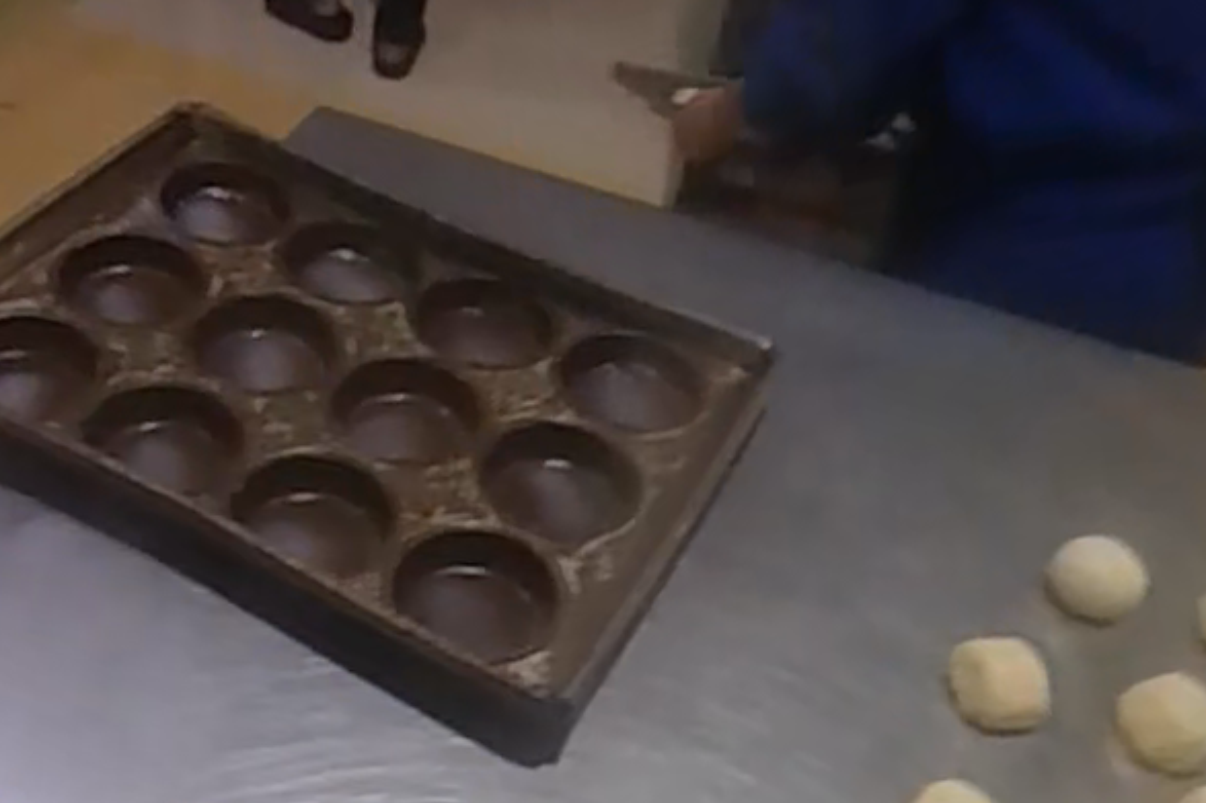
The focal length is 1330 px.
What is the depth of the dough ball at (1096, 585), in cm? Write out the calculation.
Endpoints: (1045, 579), (1149, 579)
Real size ≈ 6.6 cm
Size in pixels = 1149 - 1045 = 104 px
Distance = focal length * real size / size in pixels = 1330 * 6.6 / 104 = 84.4 cm
